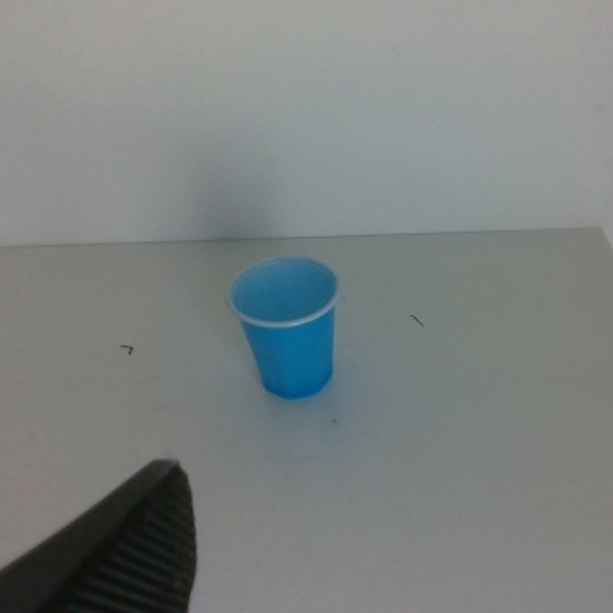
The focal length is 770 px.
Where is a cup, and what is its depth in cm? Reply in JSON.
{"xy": [290, 329], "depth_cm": 46.6}
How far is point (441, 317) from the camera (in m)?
0.586
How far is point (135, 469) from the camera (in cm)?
48.3
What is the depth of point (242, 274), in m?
0.500
